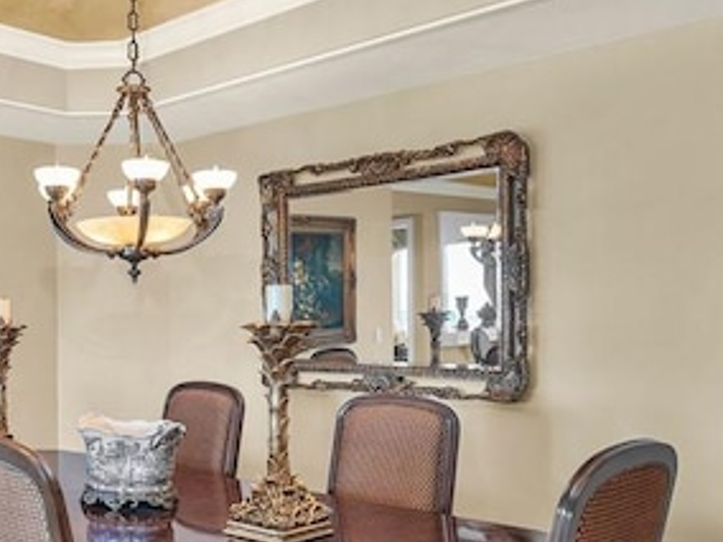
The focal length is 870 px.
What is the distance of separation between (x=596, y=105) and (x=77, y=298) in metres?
2.88

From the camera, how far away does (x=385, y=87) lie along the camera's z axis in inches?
156

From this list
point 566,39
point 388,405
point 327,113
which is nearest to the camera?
point 388,405

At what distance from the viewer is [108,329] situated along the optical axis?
15.7ft

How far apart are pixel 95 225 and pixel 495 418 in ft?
5.84

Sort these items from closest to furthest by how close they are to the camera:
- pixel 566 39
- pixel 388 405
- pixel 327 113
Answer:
pixel 388 405 → pixel 566 39 → pixel 327 113

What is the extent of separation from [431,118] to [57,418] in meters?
2.65

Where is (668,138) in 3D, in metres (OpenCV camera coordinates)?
(1.04, -0.45, 3.39)

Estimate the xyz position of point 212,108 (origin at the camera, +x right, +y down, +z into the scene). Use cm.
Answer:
(-73, -80, 427)

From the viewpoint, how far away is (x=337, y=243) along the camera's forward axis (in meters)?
4.16

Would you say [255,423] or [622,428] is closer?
[622,428]

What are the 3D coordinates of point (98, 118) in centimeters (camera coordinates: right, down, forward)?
(-136, -79, 439)

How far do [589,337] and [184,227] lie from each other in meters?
1.57

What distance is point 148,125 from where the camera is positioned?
15.1 ft

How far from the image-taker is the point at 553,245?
3.60 metres

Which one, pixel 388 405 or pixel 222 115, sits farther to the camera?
pixel 222 115

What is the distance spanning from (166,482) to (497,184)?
187 cm

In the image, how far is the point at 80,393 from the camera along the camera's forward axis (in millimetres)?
4786

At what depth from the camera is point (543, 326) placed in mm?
3605

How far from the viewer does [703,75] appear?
3.34 meters

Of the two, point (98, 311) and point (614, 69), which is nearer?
point (614, 69)

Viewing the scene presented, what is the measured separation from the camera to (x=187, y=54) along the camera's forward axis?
4139 millimetres

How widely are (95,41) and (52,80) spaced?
11.5 inches
